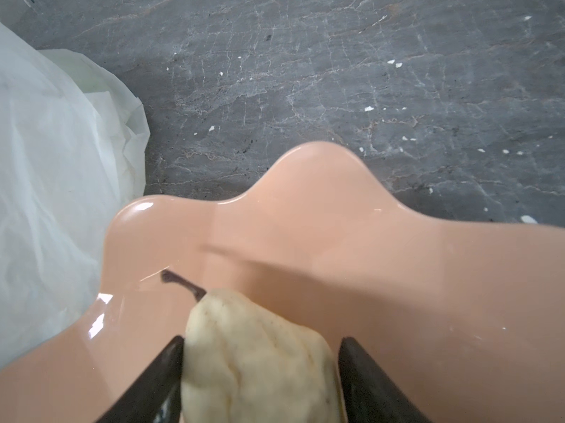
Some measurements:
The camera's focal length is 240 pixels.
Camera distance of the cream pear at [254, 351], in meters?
Approx. 0.079 meters.
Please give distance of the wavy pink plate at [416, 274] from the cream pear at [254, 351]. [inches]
Approx. 3.1 inches.
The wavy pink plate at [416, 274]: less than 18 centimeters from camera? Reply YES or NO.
YES.
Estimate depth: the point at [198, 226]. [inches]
Approx. 4.9 inches.
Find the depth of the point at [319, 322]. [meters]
Approx. 0.129 meters.
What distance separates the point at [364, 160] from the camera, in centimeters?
Approx. 18.3 centimeters.
